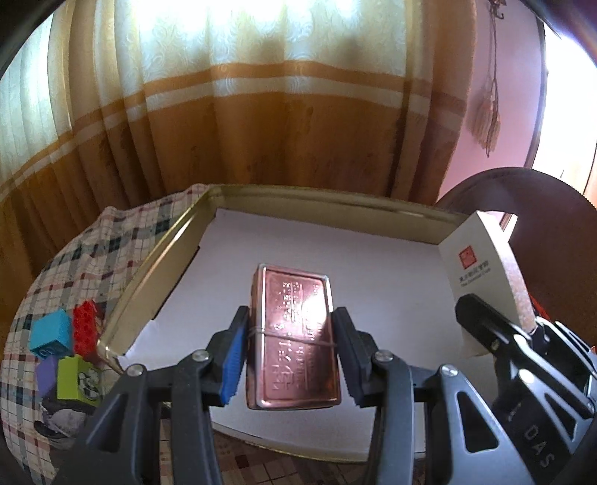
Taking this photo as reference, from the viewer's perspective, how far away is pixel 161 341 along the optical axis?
0.493ft

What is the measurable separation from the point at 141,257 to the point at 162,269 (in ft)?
0.273

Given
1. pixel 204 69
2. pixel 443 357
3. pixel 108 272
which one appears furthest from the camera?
pixel 204 69

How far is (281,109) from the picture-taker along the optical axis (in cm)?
37.4

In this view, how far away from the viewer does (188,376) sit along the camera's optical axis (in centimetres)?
6.4

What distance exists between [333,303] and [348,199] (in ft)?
0.324

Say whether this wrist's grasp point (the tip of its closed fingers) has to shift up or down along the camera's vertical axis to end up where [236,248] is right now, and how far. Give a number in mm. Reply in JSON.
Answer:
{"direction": "up", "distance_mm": 42}

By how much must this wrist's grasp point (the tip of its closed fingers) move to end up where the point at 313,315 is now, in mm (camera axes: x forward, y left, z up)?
(-18, -11, 4)

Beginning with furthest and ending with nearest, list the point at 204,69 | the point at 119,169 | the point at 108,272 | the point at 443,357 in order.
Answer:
1. the point at 119,169
2. the point at 204,69
3. the point at 108,272
4. the point at 443,357

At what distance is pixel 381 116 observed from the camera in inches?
13.79

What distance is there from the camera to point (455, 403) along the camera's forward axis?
0.047 m

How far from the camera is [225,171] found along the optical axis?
44.8cm

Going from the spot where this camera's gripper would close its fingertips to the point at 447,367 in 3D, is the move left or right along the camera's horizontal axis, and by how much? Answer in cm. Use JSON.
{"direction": "right", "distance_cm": 5.9}

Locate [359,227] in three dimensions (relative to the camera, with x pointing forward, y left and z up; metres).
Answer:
(0.224, -0.069, 0.028)

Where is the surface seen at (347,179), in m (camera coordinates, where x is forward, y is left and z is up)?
(0.495, -0.127, 0.175)

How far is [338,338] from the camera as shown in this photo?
0.101 metres

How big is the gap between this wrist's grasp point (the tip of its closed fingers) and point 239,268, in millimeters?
90

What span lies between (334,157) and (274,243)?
0.322m

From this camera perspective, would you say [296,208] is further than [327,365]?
Yes

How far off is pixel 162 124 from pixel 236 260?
384 mm

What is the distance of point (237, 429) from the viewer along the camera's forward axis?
10.9cm

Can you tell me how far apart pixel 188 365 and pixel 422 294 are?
0.594 ft

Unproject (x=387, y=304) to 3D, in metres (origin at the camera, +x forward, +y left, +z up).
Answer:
(0.169, -0.077, -0.039)

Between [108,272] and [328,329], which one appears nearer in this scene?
[328,329]

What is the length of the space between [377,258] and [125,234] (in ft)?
1.030

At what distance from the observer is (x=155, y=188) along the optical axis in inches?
19.20

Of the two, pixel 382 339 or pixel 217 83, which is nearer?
pixel 382 339
